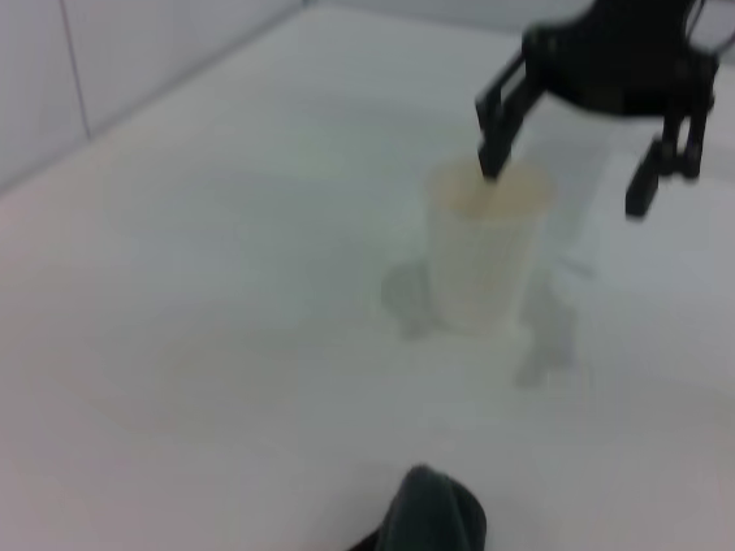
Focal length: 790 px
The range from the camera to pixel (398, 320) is 46.1 cm.
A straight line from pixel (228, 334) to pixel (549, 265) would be 21.1 cm long.
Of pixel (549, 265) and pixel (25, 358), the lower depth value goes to pixel (25, 358).
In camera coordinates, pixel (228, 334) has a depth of 44.7 cm.
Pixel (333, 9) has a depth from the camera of 91.4 cm.
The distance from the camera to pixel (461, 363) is 43.2 cm.
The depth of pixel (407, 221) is 55.0 cm.
